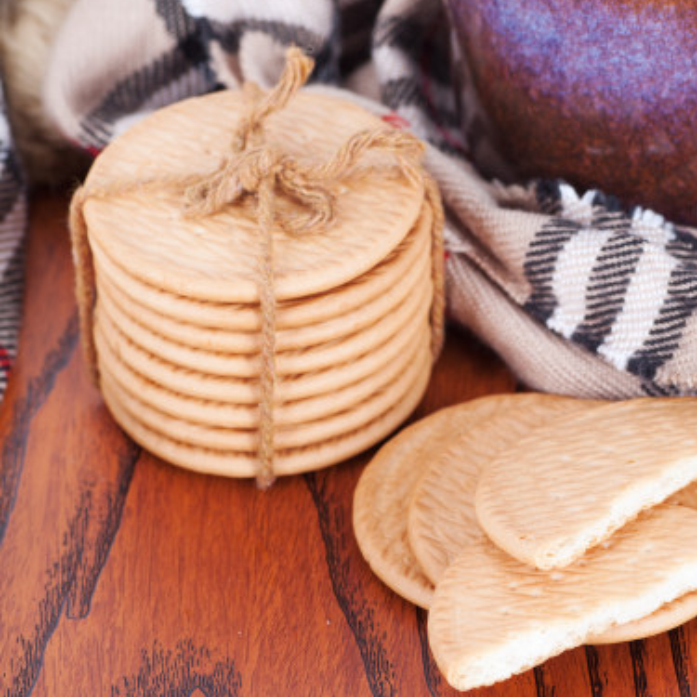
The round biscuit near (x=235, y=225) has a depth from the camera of 39.9 cm.
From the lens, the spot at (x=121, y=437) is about 42.3 cm away.
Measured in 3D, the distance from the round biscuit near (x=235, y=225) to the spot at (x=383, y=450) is 4.8 cm.
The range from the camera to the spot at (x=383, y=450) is 41.3 cm.
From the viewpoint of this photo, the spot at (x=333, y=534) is 40.6 cm away.
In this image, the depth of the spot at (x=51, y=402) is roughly 43.0 cm.
